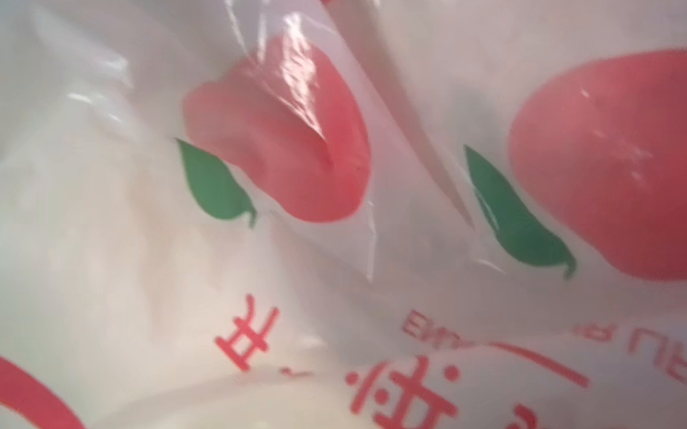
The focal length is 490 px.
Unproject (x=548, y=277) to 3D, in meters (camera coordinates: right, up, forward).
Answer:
(0.052, -0.015, 0.126)

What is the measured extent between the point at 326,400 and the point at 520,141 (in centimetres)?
8.7

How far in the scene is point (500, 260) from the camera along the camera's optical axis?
130 millimetres

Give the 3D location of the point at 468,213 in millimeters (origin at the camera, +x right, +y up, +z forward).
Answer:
(34, 0, 132)

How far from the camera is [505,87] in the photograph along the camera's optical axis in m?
0.126

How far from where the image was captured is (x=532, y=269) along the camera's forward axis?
127 millimetres

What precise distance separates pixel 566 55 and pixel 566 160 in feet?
0.080

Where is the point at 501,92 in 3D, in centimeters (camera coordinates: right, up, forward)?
(4.1, 3.0, 12.7)

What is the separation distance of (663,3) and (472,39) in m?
0.044

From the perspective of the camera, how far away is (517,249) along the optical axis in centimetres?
12.8

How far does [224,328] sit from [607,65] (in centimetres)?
12.4

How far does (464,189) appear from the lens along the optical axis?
131 millimetres

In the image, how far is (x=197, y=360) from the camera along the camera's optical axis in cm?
15.3

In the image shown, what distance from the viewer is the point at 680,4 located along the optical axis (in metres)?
0.111

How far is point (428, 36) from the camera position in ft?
0.435

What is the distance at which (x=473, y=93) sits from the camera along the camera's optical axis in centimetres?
12.9
